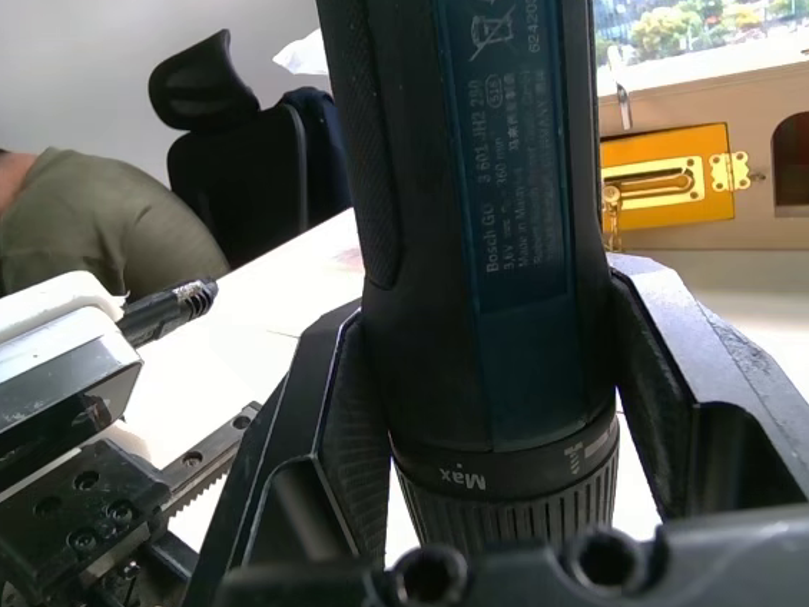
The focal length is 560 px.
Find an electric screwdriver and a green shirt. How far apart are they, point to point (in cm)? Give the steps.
Electric screwdriver: pixel (458, 36), depth ≈ 6.1 cm
Green shirt: pixel (89, 214), depth ≈ 81.8 cm
Offset across the image ≈ 52.4 cm
Depth offset = 81.8 - 6.1 = 75.7 cm
Straight-line distance = sqrt(offset across the image^2 + depth offset^2) = sqrt(52.4^2 + 75.7^2) = 92.1 cm
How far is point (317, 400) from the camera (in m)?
0.067
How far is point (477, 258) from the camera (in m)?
0.068
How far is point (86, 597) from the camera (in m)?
0.132
